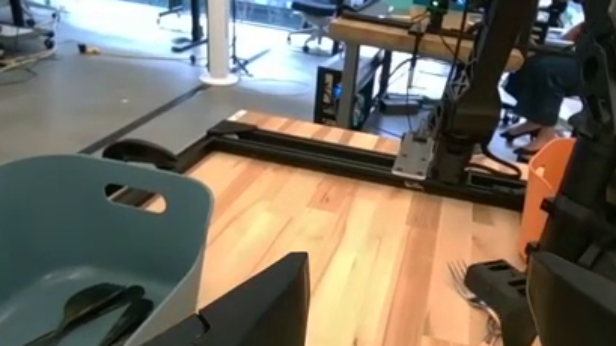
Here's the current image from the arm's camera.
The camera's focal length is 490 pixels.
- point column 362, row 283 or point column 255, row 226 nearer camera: point column 362, row 283
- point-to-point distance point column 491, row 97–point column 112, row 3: 526.7 centimetres
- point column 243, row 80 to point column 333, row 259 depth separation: 321.6 centimetres
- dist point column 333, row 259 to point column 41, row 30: 395.4 centimetres
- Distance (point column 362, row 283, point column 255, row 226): 15.6 centimetres
